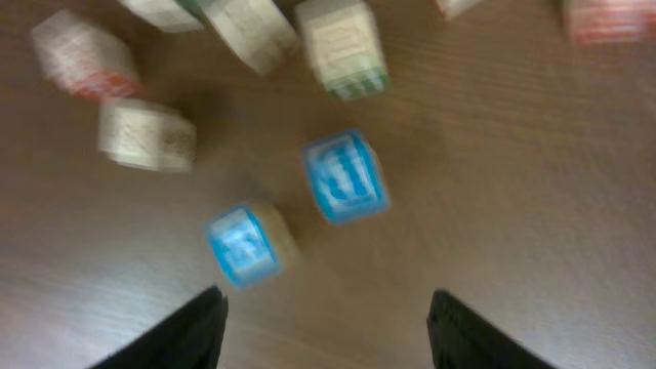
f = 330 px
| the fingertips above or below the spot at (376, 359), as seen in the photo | above |
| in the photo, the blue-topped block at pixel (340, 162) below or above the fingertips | above |
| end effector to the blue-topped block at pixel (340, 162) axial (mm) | 72 |
